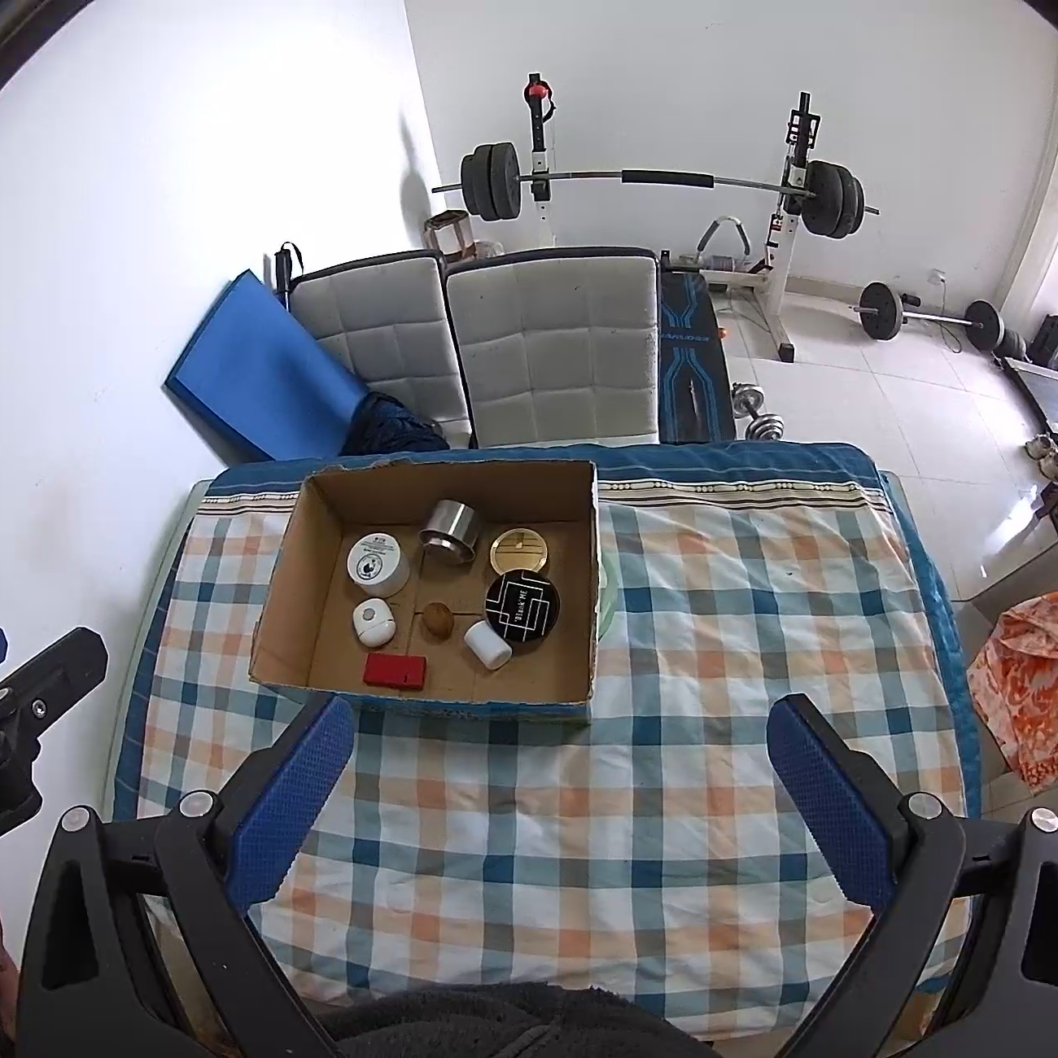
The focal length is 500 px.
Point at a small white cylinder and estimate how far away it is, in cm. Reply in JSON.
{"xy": [483, 640], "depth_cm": 50.1}
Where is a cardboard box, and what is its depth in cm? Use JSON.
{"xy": [307, 644], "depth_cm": 52.3}
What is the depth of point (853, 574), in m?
0.528
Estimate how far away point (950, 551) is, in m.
1.330
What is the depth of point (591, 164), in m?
1.596
